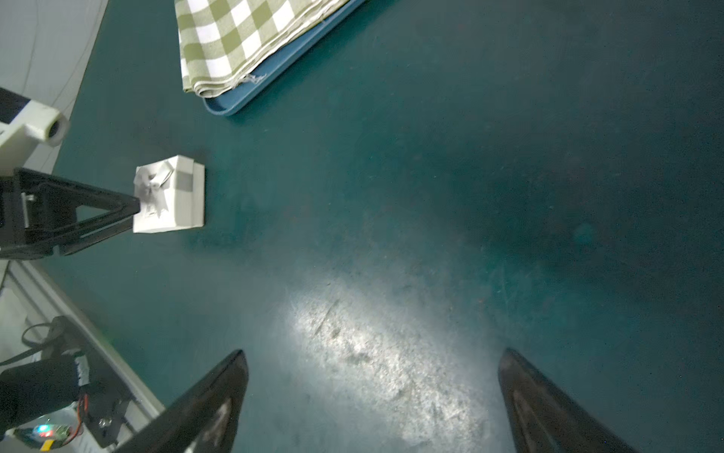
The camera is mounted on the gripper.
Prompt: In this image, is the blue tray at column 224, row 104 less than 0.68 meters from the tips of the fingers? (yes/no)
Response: Yes.

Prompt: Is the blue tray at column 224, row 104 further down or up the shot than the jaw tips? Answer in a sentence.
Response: In the shot, the blue tray at column 224, row 104 appears further up.

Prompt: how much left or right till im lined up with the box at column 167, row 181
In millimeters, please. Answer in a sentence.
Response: The off-center distance of the box at column 167, row 181 from the gripper centerline is 222 millimeters left.

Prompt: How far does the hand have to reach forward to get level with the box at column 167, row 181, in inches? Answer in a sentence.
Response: Only counting the approach direction, the box at column 167, row 181 is forward of the fingertip plane by 7.9 inches.

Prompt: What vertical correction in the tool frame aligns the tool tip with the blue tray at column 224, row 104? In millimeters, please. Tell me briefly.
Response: Move the gripper 69 millimeters up.

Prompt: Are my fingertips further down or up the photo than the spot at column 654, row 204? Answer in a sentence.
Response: The fingertips are further down in the photo.

